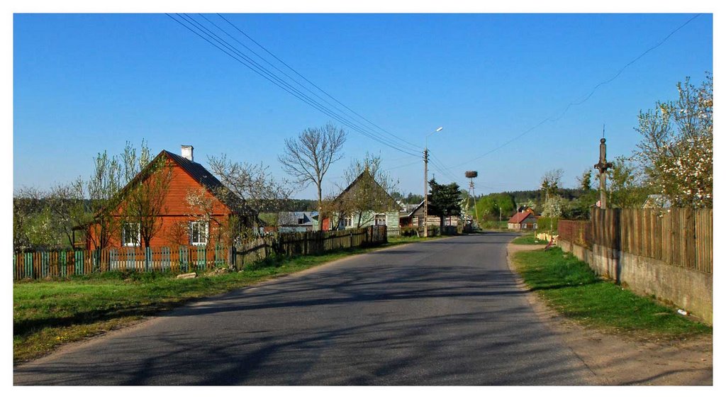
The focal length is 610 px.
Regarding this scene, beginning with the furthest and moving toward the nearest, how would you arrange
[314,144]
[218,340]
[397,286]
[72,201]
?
1. [314,144]
2. [72,201]
3. [397,286]
4. [218,340]

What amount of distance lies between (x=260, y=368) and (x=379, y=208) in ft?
131

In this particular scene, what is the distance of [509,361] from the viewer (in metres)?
6.98

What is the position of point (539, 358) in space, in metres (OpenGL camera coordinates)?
(2.10, -1.88, -7.19)

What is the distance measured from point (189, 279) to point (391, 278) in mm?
5557

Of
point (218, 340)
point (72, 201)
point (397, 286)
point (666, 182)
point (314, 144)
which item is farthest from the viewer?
point (314, 144)

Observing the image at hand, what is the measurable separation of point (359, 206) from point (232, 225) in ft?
69.4

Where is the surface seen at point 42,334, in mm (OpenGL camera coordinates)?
(-4700, -1978, -8898)

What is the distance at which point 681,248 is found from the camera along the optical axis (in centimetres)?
984

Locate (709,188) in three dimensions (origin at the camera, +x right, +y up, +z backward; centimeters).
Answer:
(607, 19, -1062)

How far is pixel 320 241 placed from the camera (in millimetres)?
30547

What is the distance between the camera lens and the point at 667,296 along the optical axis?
10.5 meters

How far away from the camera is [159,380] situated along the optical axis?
20.1ft

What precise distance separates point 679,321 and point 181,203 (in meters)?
27.3

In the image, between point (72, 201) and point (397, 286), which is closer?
point (397, 286)

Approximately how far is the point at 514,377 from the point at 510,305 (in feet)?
19.7

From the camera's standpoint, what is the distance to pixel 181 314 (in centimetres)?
1084

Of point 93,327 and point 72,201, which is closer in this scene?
point 93,327

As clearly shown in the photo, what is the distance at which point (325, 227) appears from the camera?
62.3 m

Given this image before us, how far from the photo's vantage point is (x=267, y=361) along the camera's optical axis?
6.95 meters

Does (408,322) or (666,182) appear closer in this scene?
(408,322)

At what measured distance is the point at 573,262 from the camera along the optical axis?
2070cm

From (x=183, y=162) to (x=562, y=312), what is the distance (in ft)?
86.6
